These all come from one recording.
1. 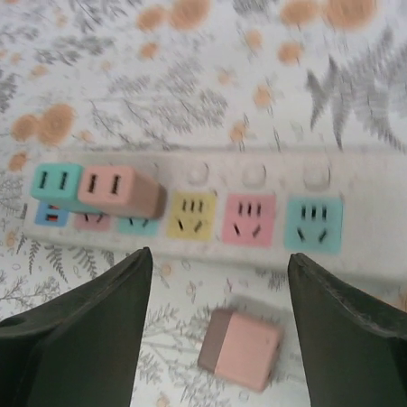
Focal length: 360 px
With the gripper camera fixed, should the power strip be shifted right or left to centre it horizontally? Left.
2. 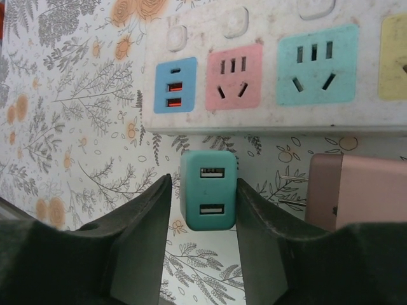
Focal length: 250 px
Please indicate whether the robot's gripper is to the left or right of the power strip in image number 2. Left.
